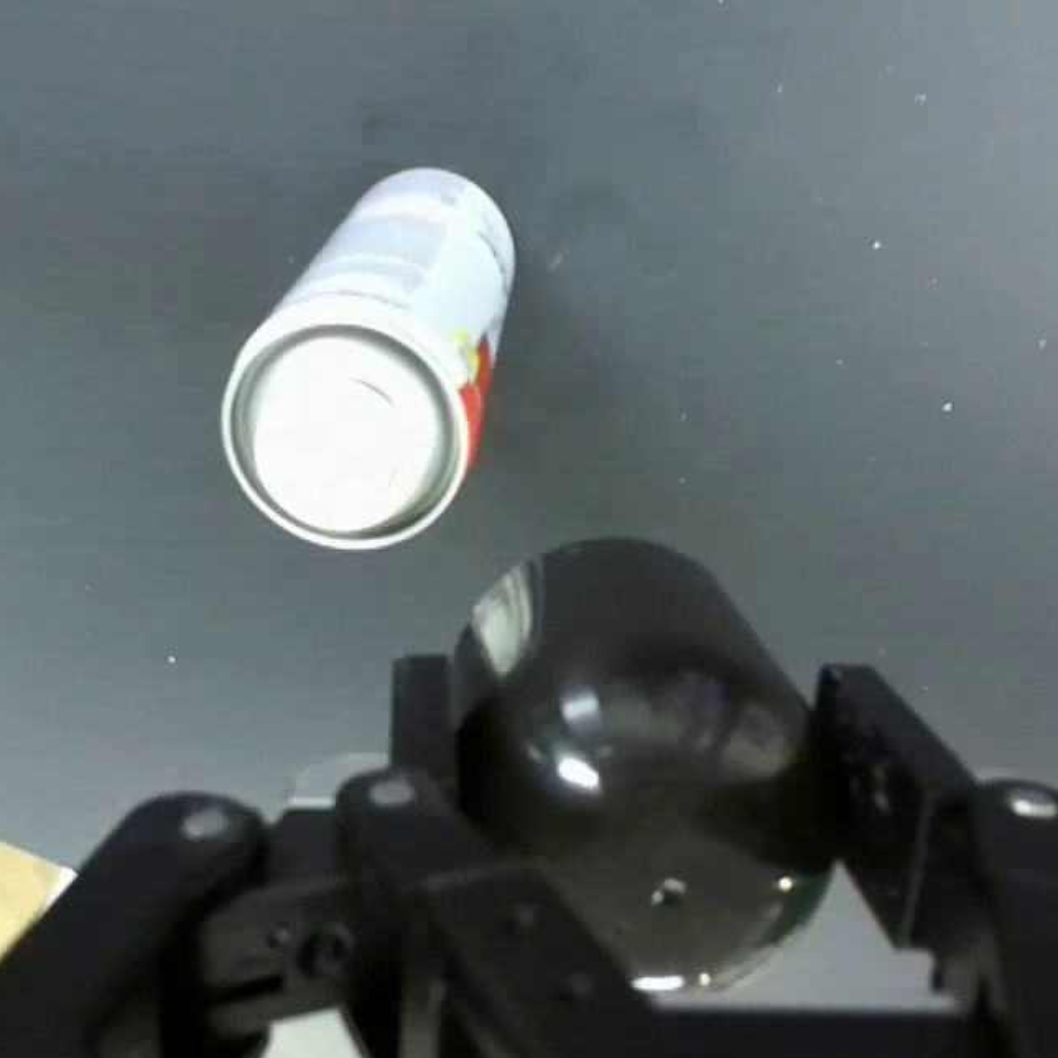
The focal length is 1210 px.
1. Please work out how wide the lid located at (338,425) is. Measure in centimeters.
4.1 cm
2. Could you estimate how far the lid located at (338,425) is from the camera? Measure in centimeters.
24.3 cm
